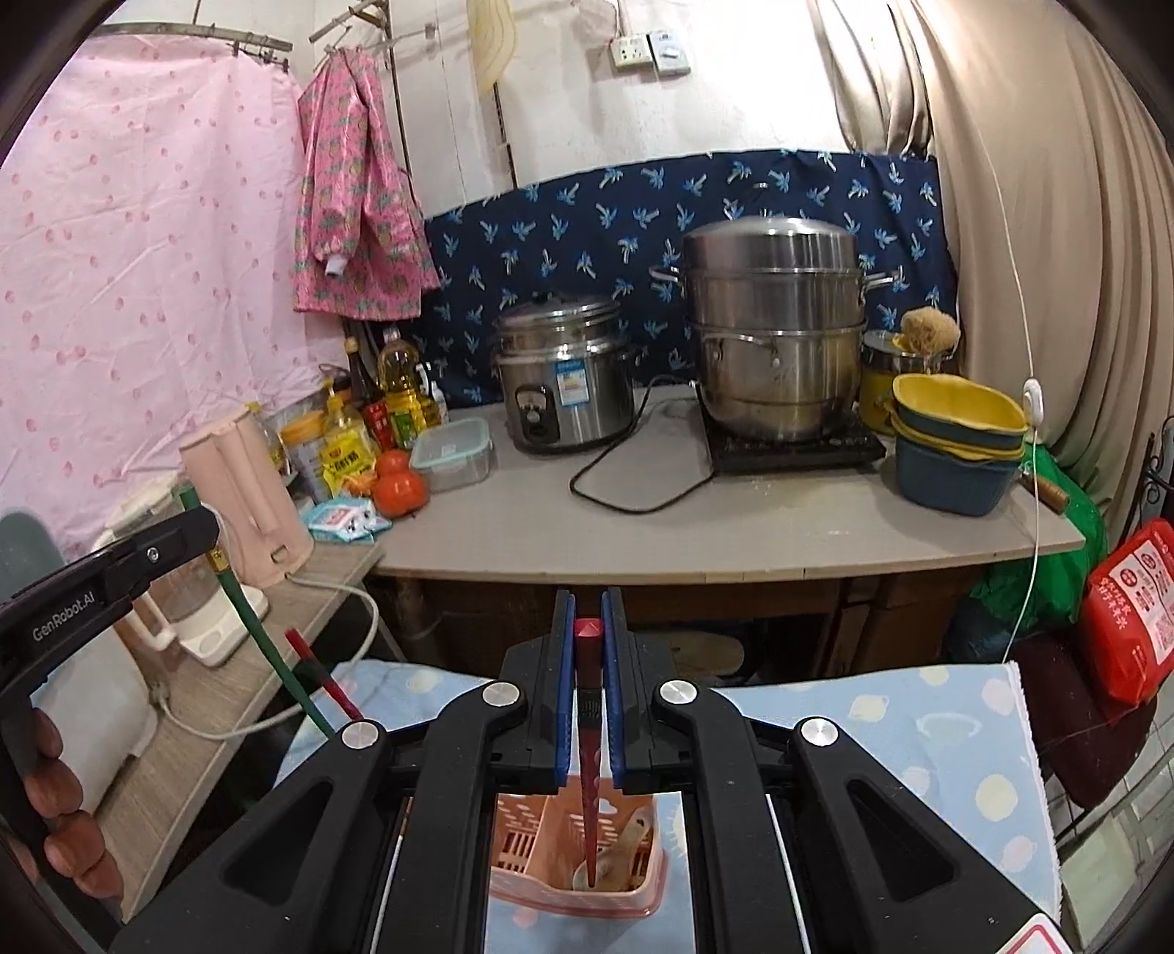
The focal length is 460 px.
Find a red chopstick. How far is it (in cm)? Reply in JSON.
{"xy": [299, 643], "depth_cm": 22.5}
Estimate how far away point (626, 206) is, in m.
0.806
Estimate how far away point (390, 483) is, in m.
0.701
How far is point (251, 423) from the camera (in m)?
0.485
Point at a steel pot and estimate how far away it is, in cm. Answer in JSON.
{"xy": [560, 349], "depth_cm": 72.6}
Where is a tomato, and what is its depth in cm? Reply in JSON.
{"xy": [401, 492], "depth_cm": 69.8}
